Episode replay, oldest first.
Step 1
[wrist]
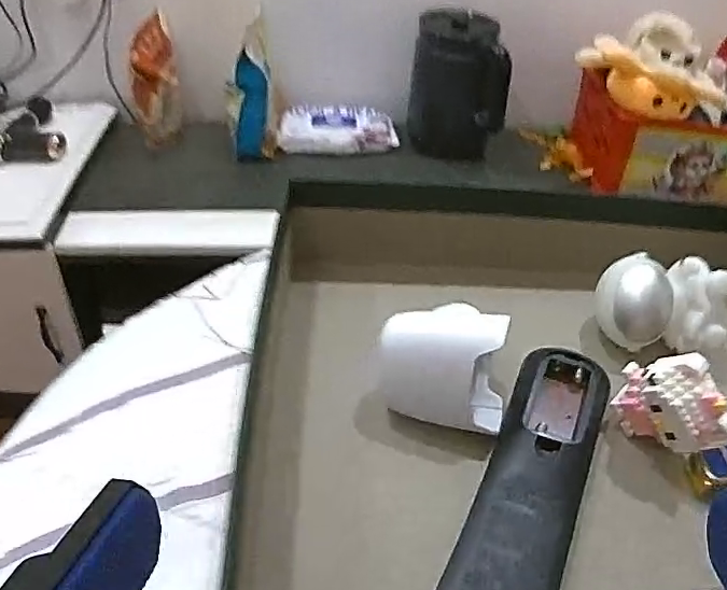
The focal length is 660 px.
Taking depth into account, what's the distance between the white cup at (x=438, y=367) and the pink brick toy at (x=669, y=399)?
0.102 m
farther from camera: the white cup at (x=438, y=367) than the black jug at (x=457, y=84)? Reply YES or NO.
NO
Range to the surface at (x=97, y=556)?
0.086 m
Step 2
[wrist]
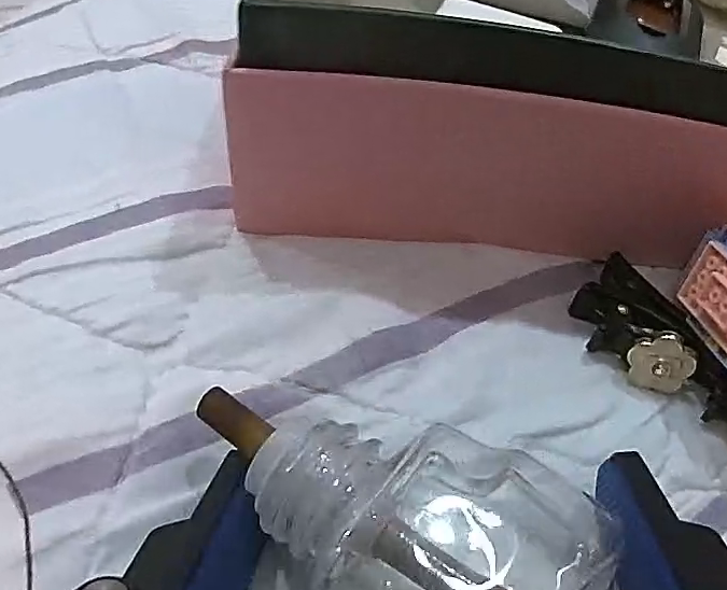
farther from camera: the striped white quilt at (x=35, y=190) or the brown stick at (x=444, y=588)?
The striped white quilt
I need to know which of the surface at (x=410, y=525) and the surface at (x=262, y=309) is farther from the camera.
The surface at (x=262, y=309)
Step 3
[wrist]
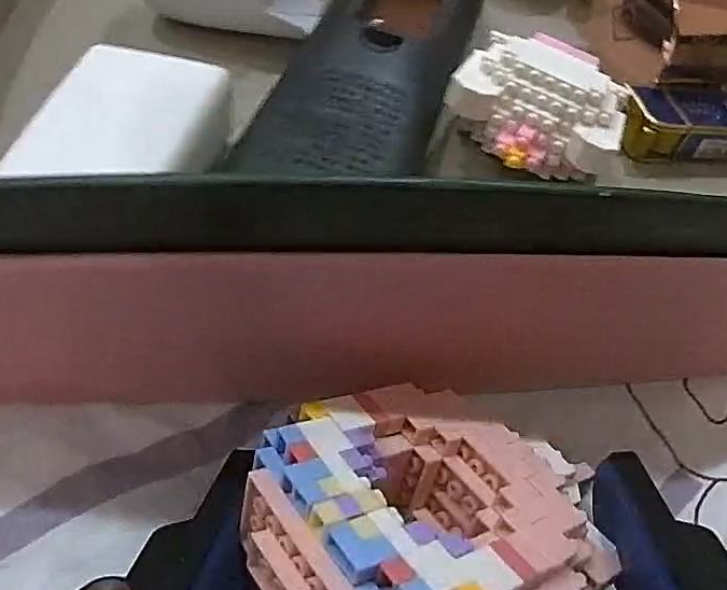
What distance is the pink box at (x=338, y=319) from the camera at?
0.104 m
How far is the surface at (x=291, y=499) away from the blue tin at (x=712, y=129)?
0.162 m
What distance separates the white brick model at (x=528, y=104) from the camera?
0.148 m
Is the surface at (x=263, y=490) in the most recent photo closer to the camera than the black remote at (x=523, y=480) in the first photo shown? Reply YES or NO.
YES
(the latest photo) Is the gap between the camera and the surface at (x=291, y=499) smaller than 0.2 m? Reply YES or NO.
YES
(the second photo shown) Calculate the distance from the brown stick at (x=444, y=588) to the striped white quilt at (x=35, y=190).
0.136 m
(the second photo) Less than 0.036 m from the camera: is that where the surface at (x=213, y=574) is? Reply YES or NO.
NO
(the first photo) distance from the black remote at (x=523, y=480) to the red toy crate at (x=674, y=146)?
0.853 m
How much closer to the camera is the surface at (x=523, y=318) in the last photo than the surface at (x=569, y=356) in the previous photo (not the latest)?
0.029 m
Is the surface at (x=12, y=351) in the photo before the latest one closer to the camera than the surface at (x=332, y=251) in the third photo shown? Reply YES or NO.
NO
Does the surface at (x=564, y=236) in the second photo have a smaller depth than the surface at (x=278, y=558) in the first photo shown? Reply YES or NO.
YES
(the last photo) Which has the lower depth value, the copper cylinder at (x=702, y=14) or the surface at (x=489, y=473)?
The surface at (x=489, y=473)
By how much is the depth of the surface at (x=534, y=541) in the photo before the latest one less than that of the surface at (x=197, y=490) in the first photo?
0.170 m
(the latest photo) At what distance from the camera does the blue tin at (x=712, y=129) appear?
0.174 m
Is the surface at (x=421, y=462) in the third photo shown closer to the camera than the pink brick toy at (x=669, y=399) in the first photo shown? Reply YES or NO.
YES
